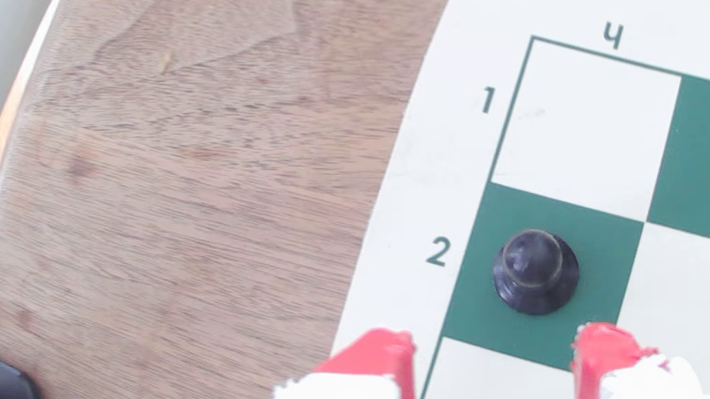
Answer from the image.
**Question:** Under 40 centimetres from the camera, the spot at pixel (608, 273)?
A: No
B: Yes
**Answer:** B

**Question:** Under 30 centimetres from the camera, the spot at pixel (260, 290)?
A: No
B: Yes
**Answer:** B

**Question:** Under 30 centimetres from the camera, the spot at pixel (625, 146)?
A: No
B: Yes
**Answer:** B

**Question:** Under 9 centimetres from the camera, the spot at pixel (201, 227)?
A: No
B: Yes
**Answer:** A

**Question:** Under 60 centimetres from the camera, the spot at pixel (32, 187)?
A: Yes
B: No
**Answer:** A

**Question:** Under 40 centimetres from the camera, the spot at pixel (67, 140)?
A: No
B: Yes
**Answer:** B

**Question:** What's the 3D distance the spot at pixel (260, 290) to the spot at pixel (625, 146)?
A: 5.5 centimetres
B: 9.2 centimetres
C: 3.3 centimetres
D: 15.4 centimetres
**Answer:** B

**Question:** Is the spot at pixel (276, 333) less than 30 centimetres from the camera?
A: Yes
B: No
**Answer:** A

